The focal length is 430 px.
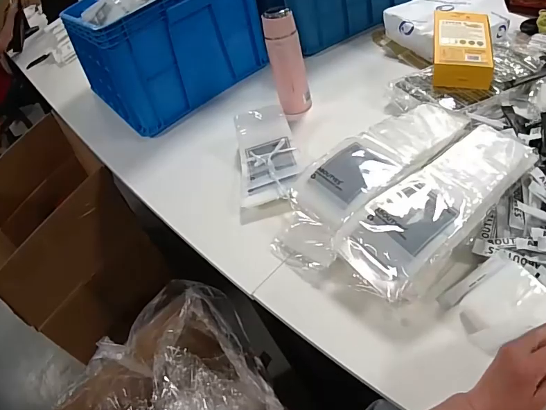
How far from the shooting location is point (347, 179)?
62.1 cm

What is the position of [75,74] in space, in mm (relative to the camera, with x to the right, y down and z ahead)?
(-873, -556, 1619)

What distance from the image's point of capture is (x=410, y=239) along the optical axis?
1.733 ft

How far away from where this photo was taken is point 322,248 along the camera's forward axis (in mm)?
636

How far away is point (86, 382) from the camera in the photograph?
30.82 inches

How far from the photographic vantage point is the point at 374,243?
21.27 inches

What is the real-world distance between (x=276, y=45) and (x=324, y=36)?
1.022ft

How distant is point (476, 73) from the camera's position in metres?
0.77

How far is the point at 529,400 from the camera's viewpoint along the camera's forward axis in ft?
1.01

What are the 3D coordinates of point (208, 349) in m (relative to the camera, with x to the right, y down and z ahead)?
(-0.158, 0.320, 0.928)

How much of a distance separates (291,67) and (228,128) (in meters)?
0.19

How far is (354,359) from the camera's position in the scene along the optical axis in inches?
20.38

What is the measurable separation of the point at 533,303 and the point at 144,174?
0.81 metres

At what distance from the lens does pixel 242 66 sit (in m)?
1.08

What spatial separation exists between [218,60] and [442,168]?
65.9 centimetres

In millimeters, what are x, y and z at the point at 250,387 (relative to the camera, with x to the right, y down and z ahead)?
(-50, 306, 683)

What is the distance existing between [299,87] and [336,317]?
525mm
